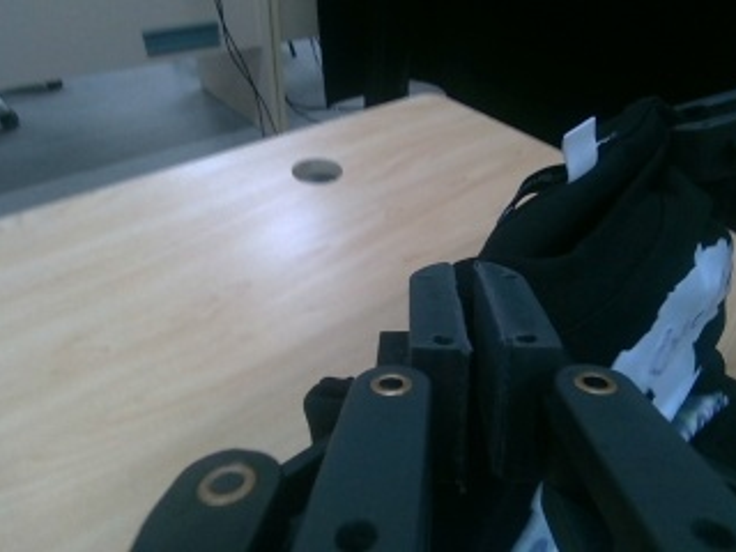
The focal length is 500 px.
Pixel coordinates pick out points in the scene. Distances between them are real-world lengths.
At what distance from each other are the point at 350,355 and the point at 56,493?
0.168 meters

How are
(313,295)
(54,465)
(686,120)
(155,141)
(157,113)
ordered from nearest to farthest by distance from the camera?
(686,120)
(54,465)
(313,295)
(155,141)
(157,113)

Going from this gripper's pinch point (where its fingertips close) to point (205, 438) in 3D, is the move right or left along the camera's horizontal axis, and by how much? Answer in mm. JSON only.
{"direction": "left", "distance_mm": 108}

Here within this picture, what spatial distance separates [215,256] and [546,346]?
0.355m

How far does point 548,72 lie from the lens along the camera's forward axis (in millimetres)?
1261

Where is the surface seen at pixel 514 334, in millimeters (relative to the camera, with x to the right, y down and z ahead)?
(23, 9, 77)

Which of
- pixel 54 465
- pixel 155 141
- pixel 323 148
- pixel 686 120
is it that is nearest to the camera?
pixel 686 120

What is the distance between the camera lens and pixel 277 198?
0.461 metres

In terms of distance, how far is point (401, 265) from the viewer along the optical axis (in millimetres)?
396

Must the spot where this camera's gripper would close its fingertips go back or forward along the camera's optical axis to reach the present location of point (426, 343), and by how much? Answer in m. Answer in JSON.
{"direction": "back", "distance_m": 0.033}

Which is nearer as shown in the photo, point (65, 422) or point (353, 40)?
point (65, 422)

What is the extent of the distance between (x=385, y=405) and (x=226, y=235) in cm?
37.4

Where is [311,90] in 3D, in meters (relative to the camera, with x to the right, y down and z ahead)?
(-0.218, -0.730, 1.991)

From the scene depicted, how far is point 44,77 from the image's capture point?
127.6cm

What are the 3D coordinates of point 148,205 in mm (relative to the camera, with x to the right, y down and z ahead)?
(-188, -60, 445)

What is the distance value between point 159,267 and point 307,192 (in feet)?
0.490

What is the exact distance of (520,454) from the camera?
3.06 inches

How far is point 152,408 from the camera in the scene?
29.6 cm

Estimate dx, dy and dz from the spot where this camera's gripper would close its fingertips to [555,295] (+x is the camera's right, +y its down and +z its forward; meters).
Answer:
(0.033, -0.002, 0.023)

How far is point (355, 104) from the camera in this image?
1.887 meters

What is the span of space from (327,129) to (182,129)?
1.368 metres

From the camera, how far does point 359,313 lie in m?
0.355

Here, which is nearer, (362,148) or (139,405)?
(139,405)

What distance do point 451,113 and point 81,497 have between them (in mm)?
540

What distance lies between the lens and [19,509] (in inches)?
9.97

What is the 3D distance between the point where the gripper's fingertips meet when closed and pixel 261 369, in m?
0.228

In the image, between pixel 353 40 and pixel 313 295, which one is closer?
pixel 313 295
